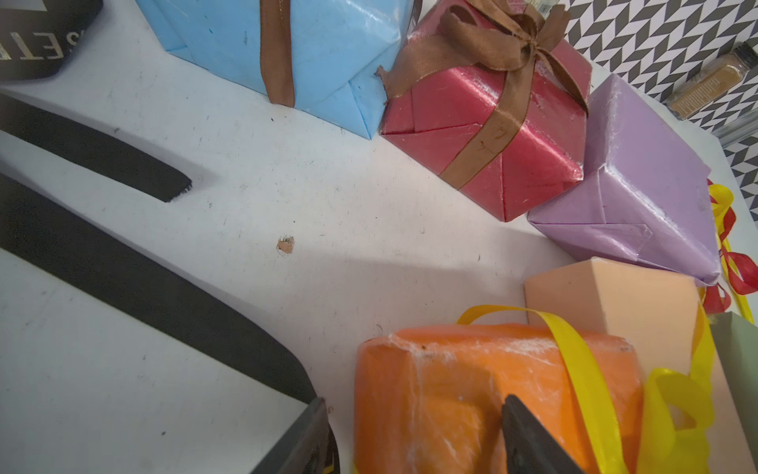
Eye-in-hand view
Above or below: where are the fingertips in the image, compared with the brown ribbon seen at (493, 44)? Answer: below
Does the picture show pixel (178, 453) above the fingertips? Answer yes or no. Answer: no
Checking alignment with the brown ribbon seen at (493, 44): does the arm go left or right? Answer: right
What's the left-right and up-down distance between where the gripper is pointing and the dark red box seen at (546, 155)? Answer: 0.098 metres to the right / 0.060 metres up
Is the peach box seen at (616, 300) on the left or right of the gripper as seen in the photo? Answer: right
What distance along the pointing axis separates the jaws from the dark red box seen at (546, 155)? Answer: 0.117 metres
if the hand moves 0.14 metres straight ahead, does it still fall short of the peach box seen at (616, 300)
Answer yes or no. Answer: no
